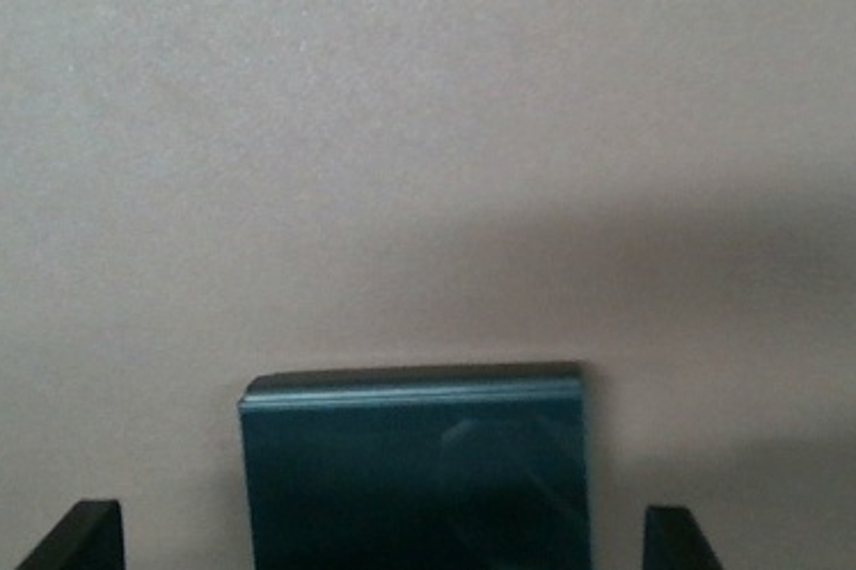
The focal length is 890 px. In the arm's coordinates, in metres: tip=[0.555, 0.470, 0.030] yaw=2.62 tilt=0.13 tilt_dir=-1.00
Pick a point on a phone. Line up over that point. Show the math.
Phone: at (422, 555)
Going straight down, the gripper lands at: (404, 494)
Offset right in the picture ≈ 0.004 m
Offset up in the picture ≈ -0.013 m
Picture right, in the arm's axes = (cos(yaw), sin(yaw)) = (cos(2.62), sin(2.62)) = (-0.867, 0.498)
Picture up, in the arm's axes = (-sin(yaw), cos(yaw)) = (-0.498, -0.867)
Move = offset right * picture right + offset up * picture up = 0.004 * (-0.867, 0.498) + (-0.013) * (-0.498, -0.867) = (0.003, 0.013) m
Target = tip + move = (0.555, 0.470) + (0.003, 0.013) = (0.558, 0.483) m
Length of the move = sqrt(0.003^2 + 0.013^2) = 0.013 m
Lined up already (within 0.02 m)? 0.013 < 0.02, so yes
